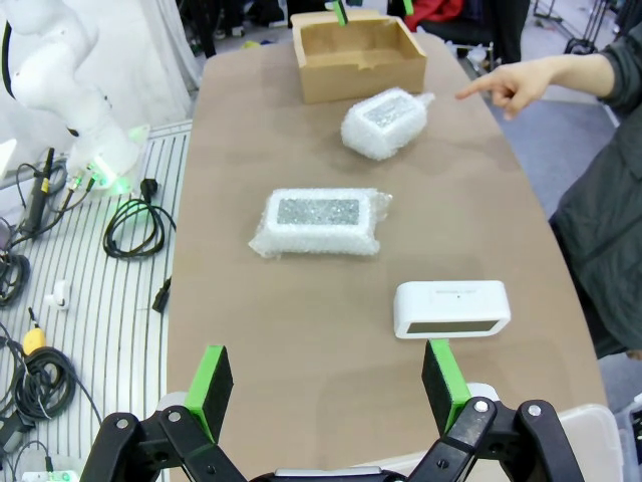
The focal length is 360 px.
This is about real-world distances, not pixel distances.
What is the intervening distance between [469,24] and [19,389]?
2.562 meters

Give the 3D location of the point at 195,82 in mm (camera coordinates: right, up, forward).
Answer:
(-814, 1066, 2098)

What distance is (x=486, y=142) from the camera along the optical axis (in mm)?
608

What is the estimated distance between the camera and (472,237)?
20.14 inches

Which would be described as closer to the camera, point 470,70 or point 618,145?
point 618,145

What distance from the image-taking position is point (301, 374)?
43.3cm

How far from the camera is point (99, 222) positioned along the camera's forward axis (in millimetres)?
743

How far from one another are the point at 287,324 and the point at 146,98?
6.017ft

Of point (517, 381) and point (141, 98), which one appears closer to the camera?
point (517, 381)

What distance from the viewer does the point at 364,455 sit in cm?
37.8

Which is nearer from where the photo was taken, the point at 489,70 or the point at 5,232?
the point at 5,232

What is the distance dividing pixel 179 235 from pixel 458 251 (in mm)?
423

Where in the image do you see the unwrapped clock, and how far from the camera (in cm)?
(451,308), 38.7 cm

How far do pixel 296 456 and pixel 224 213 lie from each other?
0.369 metres

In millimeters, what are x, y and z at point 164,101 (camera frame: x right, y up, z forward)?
(-878, 816, 1801)

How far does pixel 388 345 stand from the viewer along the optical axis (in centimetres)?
44.3

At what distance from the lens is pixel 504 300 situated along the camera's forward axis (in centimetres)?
38.7

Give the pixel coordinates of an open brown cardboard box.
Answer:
[356,55]

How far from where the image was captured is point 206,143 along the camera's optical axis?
0.643 meters
